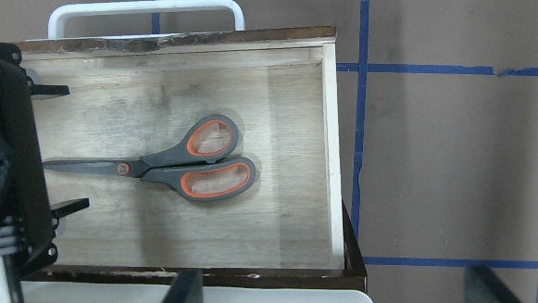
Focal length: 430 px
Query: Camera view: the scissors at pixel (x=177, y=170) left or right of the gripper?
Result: left
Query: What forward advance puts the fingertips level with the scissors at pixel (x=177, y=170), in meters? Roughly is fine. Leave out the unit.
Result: 0.23
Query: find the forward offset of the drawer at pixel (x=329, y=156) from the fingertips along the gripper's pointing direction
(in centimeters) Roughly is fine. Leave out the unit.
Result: 20
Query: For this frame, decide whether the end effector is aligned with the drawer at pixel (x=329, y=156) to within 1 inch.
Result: Yes.
